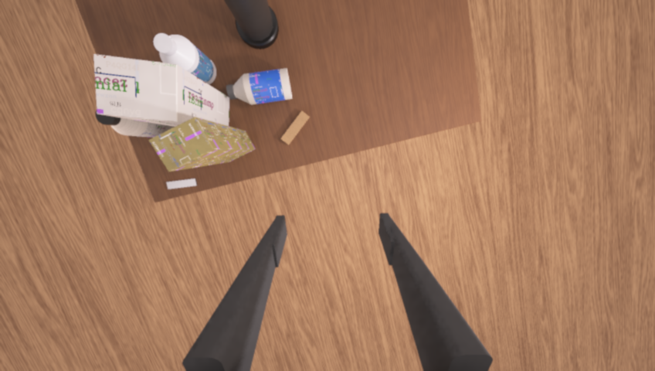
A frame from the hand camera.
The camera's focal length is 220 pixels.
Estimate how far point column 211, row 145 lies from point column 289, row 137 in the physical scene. About 244 mm
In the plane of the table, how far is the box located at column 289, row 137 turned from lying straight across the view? About 52°
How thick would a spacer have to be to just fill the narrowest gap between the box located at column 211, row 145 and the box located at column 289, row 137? About 67 mm
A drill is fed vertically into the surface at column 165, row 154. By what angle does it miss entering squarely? About 0°
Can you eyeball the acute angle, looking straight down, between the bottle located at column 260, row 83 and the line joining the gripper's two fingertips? About 7°
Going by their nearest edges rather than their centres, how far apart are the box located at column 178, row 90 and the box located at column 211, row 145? About 14 mm
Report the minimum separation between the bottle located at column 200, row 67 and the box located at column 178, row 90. About 19 mm
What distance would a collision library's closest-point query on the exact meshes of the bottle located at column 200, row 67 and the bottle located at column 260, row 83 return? About 43 mm
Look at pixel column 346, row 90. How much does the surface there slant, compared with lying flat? About 0°
